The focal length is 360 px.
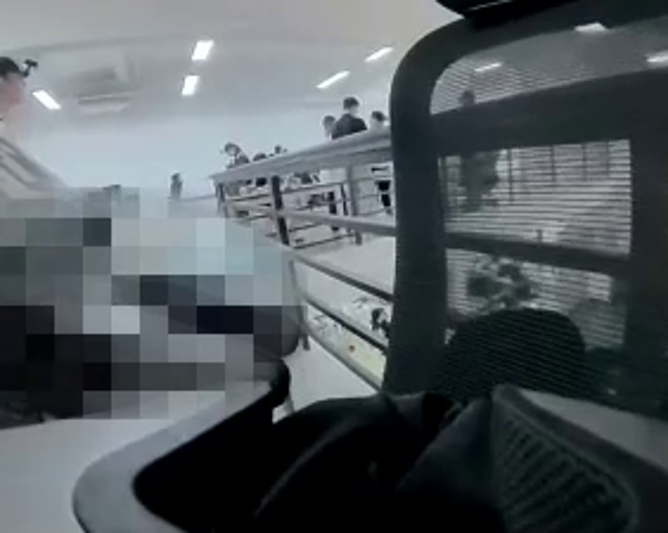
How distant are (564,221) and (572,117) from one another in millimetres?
84

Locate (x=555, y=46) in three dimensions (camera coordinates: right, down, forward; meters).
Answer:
(0.173, -0.172, 0.215)

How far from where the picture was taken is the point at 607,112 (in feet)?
0.651

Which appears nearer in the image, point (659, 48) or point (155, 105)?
point (659, 48)

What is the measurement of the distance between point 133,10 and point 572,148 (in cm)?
338.6

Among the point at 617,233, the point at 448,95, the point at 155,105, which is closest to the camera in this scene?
the point at 617,233

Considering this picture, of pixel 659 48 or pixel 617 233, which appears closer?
pixel 659 48

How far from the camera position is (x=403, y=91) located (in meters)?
0.350

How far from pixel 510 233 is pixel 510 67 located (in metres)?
0.148

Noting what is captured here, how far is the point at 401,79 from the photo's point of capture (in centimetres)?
34.9

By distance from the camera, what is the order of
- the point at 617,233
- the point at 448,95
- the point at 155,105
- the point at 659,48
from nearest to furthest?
the point at 659,48
the point at 617,233
the point at 448,95
the point at 155,105

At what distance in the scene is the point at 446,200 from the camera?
339mm

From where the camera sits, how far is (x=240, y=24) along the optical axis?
2.747 meters

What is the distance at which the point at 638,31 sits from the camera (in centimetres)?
16.1

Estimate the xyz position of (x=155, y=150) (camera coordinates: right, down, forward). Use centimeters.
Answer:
(-360.5, -220.5, 658.8)

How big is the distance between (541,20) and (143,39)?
3165 mm

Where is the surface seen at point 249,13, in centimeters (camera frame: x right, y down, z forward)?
(-82.3, -224.7, 273.2)

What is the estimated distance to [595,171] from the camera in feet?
0.721

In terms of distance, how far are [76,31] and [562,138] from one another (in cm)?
339.5

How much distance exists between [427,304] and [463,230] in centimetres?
8.9

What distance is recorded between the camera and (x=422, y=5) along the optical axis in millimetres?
3445

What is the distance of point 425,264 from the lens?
0.366 metres
